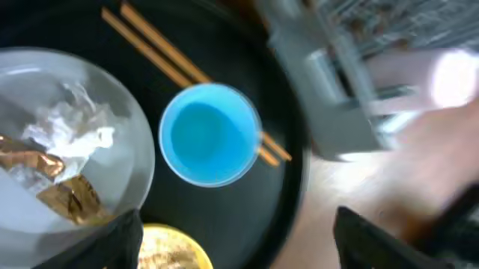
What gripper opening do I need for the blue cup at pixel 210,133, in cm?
8.5 cm
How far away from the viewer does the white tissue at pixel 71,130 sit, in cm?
24.7 cm
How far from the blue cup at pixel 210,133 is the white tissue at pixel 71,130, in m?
0.145 m
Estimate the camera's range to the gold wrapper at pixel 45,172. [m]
0.235 m
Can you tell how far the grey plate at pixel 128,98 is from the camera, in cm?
25.7 cm
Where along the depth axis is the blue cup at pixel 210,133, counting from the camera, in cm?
23.4 cm
